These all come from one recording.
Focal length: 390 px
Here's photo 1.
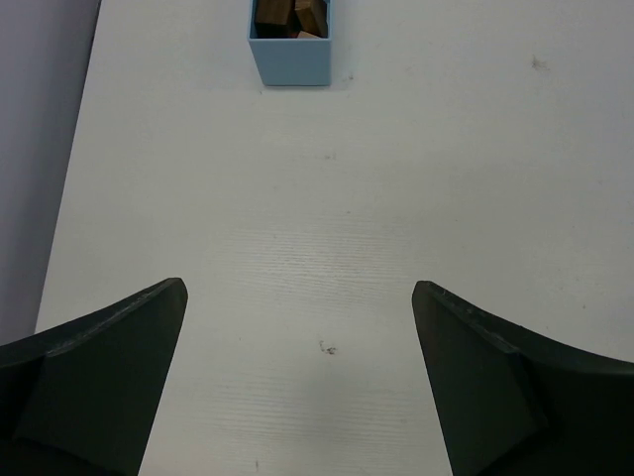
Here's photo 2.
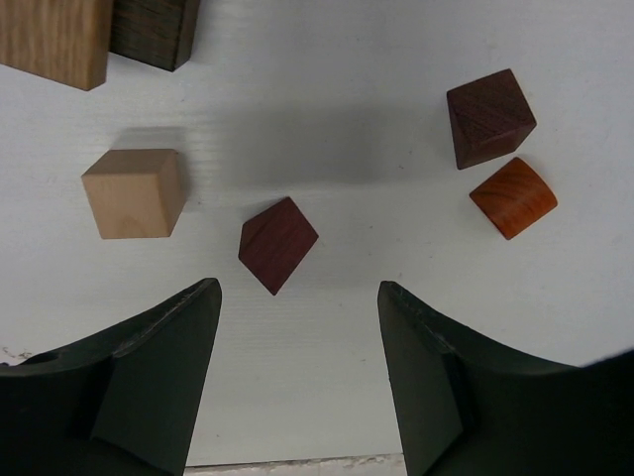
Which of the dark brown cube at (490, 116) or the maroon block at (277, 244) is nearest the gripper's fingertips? the maroon block
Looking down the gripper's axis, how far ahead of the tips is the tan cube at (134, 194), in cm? approximately 3.2 centimeters
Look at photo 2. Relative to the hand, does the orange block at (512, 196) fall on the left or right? right
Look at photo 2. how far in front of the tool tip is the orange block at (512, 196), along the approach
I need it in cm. approximately 5.7 centimeters
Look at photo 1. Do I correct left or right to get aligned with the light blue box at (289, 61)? left
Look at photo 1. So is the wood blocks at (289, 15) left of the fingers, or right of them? left
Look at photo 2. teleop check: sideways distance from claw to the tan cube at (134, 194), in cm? left 6.7 centimeters
